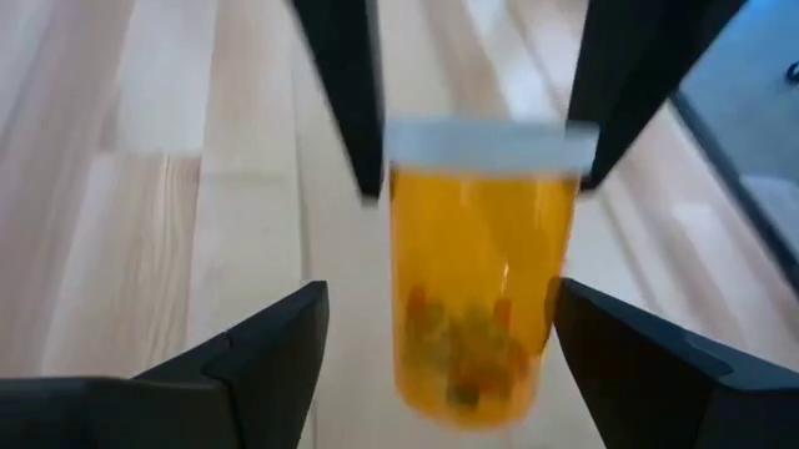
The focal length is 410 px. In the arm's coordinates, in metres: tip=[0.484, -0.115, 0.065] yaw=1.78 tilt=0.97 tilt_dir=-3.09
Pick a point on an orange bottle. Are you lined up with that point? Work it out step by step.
Orange bottle: pixel (487, 173)
Spot straight below the gripper: (441, 299)
Offset right in the image ≈ -0.006 m (measured in the arm's xy plane; from this camera angle, the point appears right of the landing spot)
Offset up in the image ≈ -0.001 m
Image right, in the arm's axes = (cos(yaw), sin(yaw)) = (cos(1.78), sin(1.78)) = (-0.208, 0.978)
Image up, in the arm's axes = (-sin(yaw), cos(yaw)) = (-0.978, -0.208)
Move = offset right × image right + offset up × image up = -0.006 × (-0.208, 0.978) + (-0.001) × (-0.978, -0.208) = (0.002, -0.006) m
New position = tip + move = (0.484, -0.115) + (0.002, -0.006) = (0.486, -0.121) m
Length of the move = √(0.002² + (-0.006)²) = 0.006 m
Lined up (within 0.02 m)? 0.006 < 0.02, so yes
